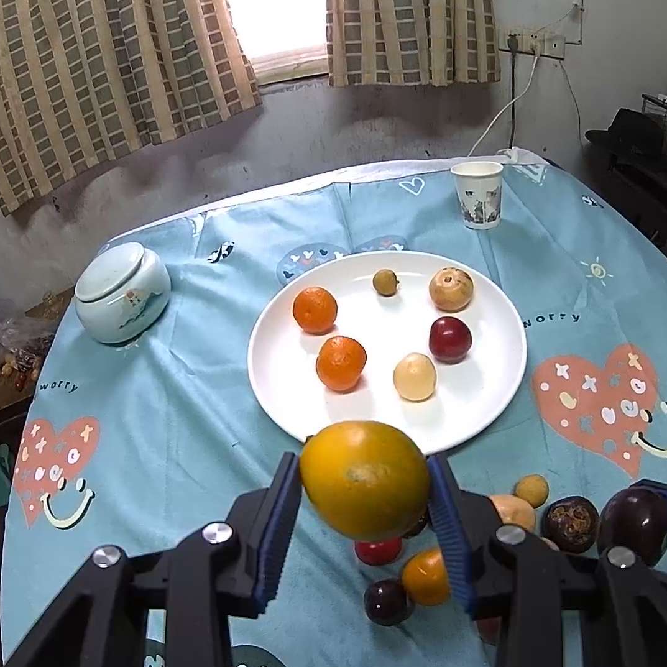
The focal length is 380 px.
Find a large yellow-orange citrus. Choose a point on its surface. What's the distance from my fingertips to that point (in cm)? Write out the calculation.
Where the fingertips would meet: at (361, 463), depth ≈ 13.1 cm
Large yellow-orange citrus: at (363, 475), depth ≈ 10.2 cm
Forward = object depth - fingertip depth = 10.2 - 13.1 = -2.9 cm
Right of the fingertips ≈ 0.1 cm
Down from the fingertips ≈ -0.4 cm
Total distance = √(forward² + right² + down²) = √((-2.9)² + 0.1² + (-0.4)²) = 2.9 cm
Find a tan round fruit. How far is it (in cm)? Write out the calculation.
Location: (416, 377)
Opposite edges: (414, 353), (414, 401)
Size in pixels = 401 - 353 = 48 px
Physical size ≈ 3.9 cm
Distance = focal length · physical size / size in pixels = 380 · 3.9 / 48 = 30.9 cm
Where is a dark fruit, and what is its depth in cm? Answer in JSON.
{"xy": [636, 518], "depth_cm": 9.0}
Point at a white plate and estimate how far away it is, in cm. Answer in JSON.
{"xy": [474, 388], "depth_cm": 32.2}
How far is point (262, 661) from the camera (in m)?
0.202
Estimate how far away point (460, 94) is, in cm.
90.3
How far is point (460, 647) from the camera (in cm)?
20.1
